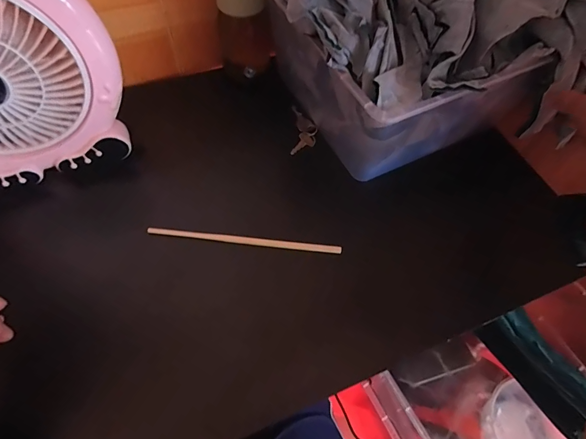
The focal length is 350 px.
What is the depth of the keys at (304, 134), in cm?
50.3
